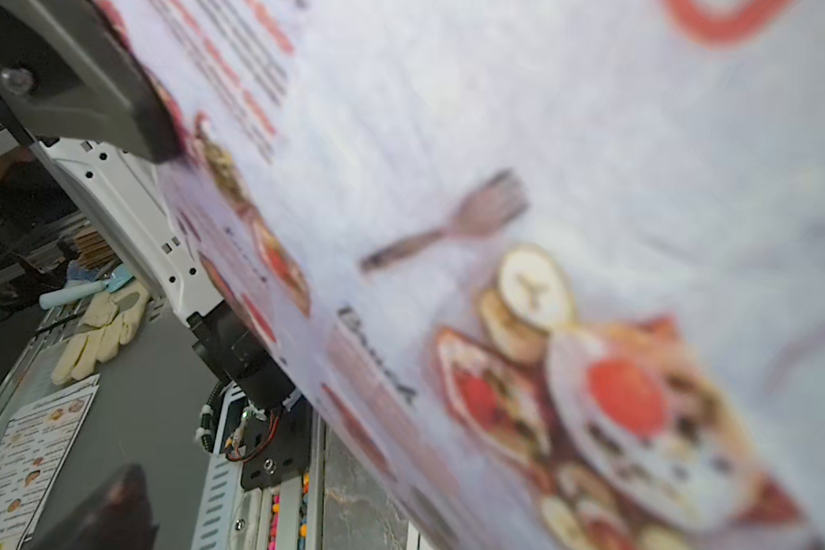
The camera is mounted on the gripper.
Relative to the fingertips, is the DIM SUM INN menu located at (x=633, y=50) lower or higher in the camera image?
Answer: In the camera image, the DIM SUM INN menu located at (x=633, y=50) appears higher than the fingertips.
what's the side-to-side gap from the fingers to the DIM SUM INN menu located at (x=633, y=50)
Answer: 1.8 cm right or so.
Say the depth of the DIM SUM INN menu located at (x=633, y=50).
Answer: Approximately 4.0 cm.
